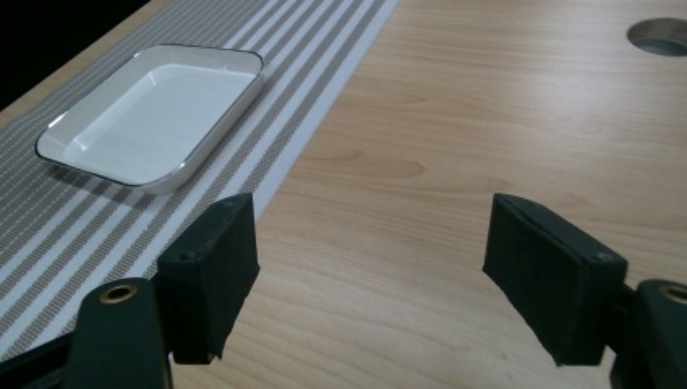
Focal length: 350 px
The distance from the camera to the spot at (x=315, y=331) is 16.9 centimetres.
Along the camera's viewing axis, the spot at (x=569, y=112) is 22.3 centimetres out.
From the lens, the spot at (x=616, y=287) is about 6.4 centimetres away.
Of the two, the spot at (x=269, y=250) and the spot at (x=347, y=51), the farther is the spot at (x=347, y=51).
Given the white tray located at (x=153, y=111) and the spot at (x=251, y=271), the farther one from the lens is the white tray located at (x=153, y=111).
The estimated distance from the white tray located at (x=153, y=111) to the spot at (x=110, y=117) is 4.2 centimetres.
